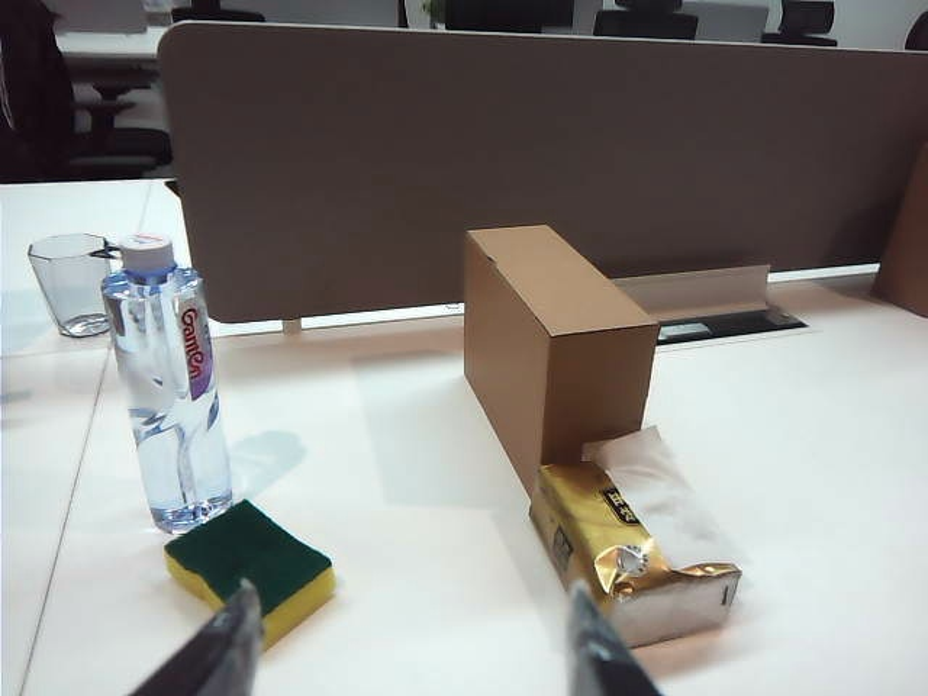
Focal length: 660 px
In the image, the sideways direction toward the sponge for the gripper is left.
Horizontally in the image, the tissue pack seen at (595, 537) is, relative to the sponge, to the right.
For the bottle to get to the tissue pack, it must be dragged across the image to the right.
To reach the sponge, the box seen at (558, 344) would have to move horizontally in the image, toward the left.
